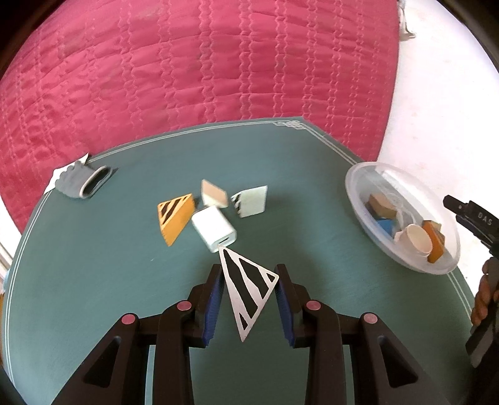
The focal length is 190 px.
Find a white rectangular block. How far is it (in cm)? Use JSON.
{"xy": [210, 224], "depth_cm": 19.1}
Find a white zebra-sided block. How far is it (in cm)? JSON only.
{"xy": [248, 201], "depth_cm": 20.9}
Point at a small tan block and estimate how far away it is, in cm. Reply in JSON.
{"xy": [380, 206], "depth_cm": 20.2}
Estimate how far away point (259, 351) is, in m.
0.13
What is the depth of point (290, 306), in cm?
7.4
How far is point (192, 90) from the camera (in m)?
0.39
